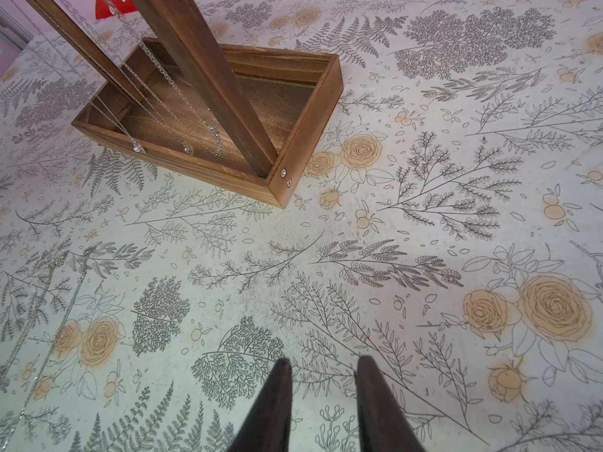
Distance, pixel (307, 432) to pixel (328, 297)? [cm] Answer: about 8.3 cm
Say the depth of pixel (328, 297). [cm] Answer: about 20.9 cm
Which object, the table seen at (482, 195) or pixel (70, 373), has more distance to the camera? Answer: pixel (70, 373)
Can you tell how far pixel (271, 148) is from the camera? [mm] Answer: about 222 mm
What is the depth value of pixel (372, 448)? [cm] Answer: about 6.4 cm
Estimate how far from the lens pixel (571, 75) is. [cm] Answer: about 22.1 cm
